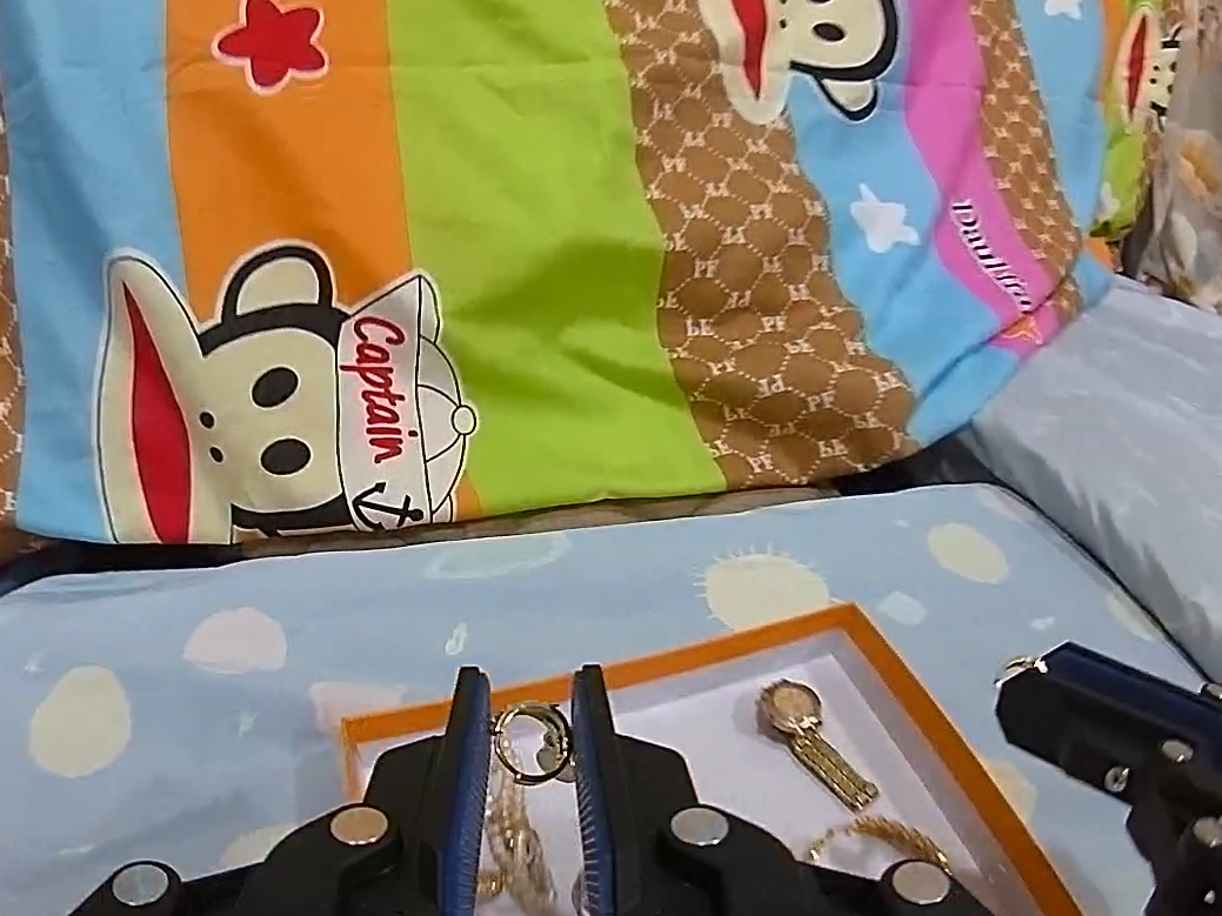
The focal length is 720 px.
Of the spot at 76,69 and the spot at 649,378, the spot at 76,69 is higher.
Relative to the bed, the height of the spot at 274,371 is 2.4 inches.
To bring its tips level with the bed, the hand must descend 4.7 inches.
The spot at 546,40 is 8.8 inches above the bed.
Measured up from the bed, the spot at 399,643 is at 0.0 inches.
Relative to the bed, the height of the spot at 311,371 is 2.2 inches.
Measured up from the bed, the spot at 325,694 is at 0.0 inches.
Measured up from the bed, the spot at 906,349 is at 2.3 inches.
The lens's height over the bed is 8.9 inches.
